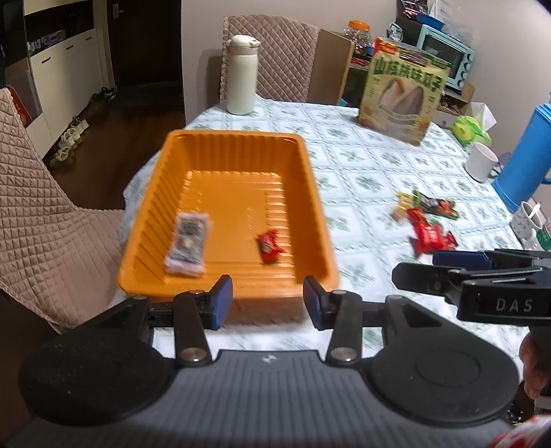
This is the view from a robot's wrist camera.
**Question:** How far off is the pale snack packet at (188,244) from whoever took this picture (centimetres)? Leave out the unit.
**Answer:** 29.4

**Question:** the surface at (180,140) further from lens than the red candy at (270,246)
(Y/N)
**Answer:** Y

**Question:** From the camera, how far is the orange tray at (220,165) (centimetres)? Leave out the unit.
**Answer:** 40.9

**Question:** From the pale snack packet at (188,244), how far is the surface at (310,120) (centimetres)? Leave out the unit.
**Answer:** 43.7

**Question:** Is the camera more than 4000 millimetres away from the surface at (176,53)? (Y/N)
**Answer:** N

